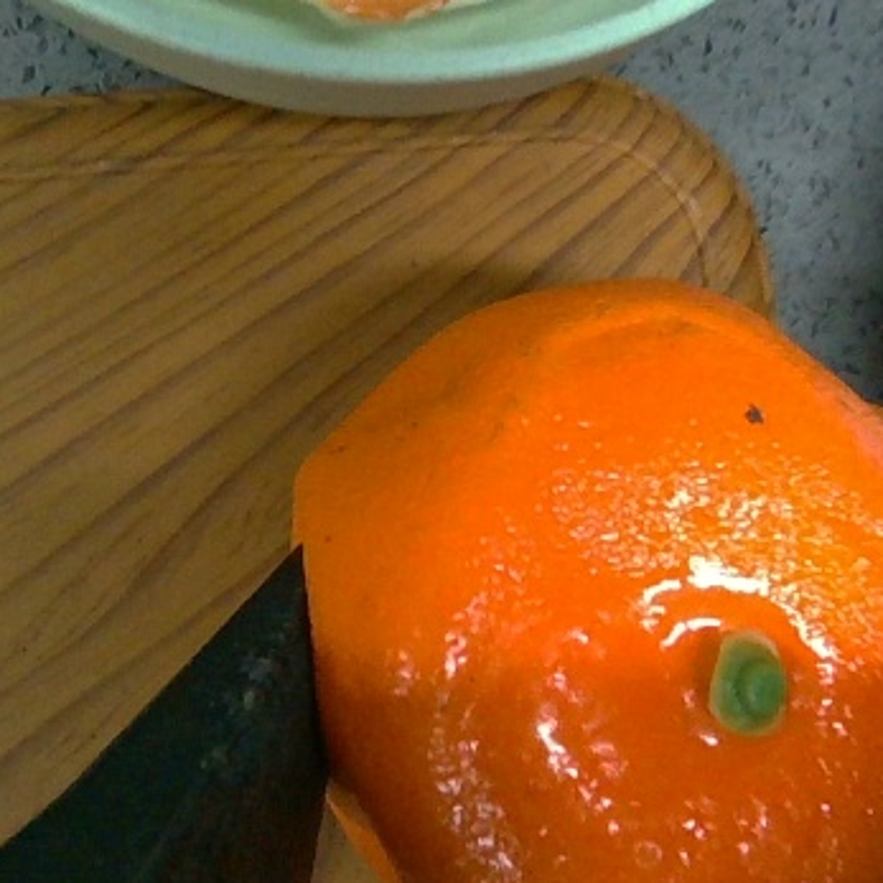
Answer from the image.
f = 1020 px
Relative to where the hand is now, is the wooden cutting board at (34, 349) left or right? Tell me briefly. Left, judging by the image.
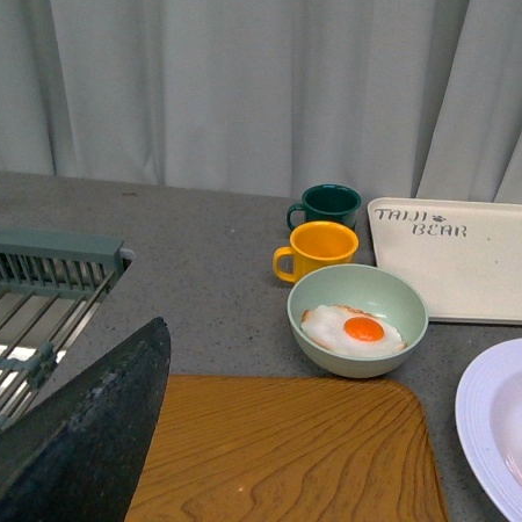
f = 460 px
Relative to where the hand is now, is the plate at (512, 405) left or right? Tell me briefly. Right, judging by the image.
